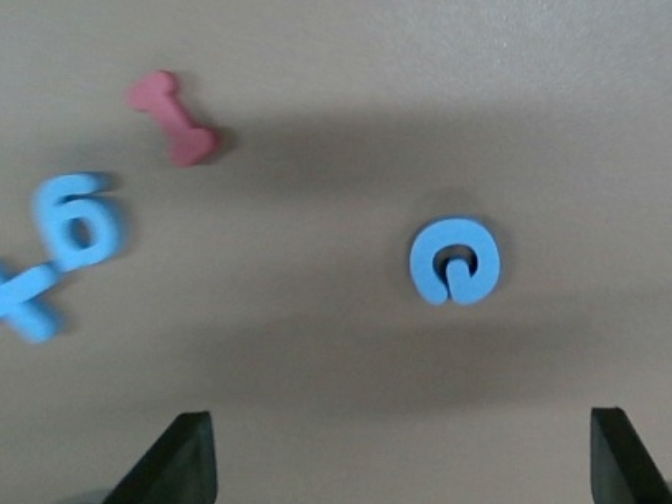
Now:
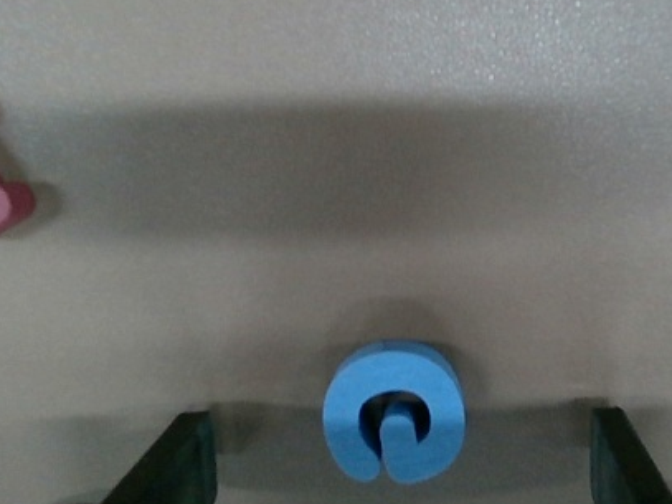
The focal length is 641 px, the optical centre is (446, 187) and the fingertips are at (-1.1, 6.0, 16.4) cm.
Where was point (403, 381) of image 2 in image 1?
[461, 237]
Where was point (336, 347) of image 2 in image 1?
[414, 221]
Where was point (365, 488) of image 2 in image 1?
[437, 312]
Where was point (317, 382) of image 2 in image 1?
[403, 244]
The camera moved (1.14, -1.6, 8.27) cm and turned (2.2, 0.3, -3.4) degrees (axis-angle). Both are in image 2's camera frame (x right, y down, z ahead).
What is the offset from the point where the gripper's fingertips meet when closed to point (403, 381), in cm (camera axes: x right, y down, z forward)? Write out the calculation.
In image 1: (461, 237)
Lens distortion: small
Corrected for the turn = (461, 237) rotated by (-2.2, -0.3, 3.4) degrees = (454, 263)
Parallax in y = 263 - 381 = -118 px
Pixels from centre = 263 - 187 = 76 px
Depth = (focal length * move down - pixels from centre * move ahead) / parallax = (641 * (-1.6) - 76 * 8.27) / (-118) = (-1025.6 - 628.52) / (-118) = -1654.12 / (-118) = 14.0 cm
Right of the camera = (x - centre x) * depth / focal length = (403 - 446) * 14.0 / 641 = -0.9 cm
Down from the camera = (y - centre y) * depth / focal length = (381 - 187) * 14.0 / 641 = 4.2 cm
Offset = (right, down, depth) - fingertips = (-0.9, 4.2, 14.0) - (-1.1, 6.0, 16.4) = (0.2, -1.8, -2.4) cm
Between the fingers? no
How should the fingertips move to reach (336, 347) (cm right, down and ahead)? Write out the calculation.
In image 1: (414, 221)
Lens distortion: small
Corrected for the turn = (414, 221) rotated by (-2.2, -0.3, 3.4) degrees = (408, 244)
Parallax in y = 244 - 347 = -103 px
Pixels from centre = 244 - 187 = 57 px
Depth = (focal length * move down - pixels from centre * move ahead) / parallax = (641 * (-1.6) - 57 * 8.27) / (-103) = (-1025.6 - 471.39) / (-103) = -1496.99 / (-103) = 14.5 cm
Right of the camera = (x - centre x) * depth / focal length = (336 - 446) * 14.5 / 641 = -2.5 cm
Down from the camera = (y - centre y) * depth / focal length = (347 - 187) * 14.5 / 641 = 3.6 cm
Offset = (right, down, depth) - fingertips = (-2.5, 3.6, 14.5) - (-1.1, 6.0, 16.4) = (-1.4, -2.4, -1.9) cm
Between the fingers? no
